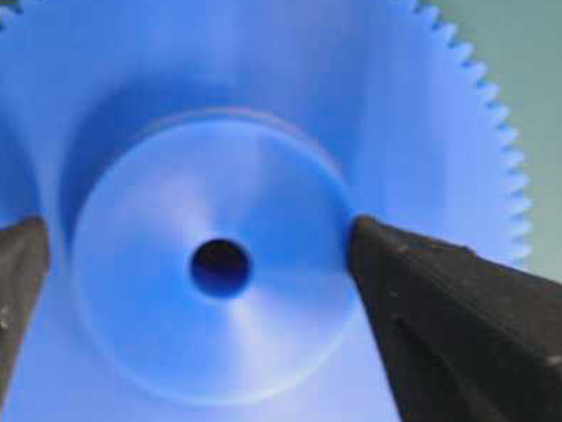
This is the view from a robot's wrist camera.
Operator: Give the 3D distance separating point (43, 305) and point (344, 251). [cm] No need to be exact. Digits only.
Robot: 6
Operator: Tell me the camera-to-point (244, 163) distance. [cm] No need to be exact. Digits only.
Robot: 16
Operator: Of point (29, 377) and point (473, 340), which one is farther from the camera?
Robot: point (29, 377)
